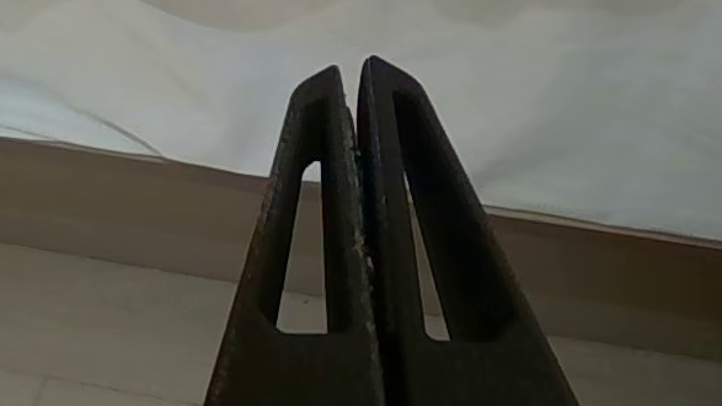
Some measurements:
**Work out whether the spot at pixel (102, 70) or the spot at pixel (452, 3) is the more distant one.**
spot at pixel (102, 70)

**What's the z-distance of the spot at pixel (63, 274) from the camera? I need it in centimetres.**
77.6

**Guess how far the spot at pixel (28, 332) is from the lens. I need it in centimetres.**
75.0

**Which of these is closer to the viewer: the spot at pixel (103, 272) or the spot at pixel (524, 123)?**
spot at pixel (524, 123)

**How far away does the spot at pixel (606, 174) sit from the point where this was shot? I need it in centimetres.**
47.6

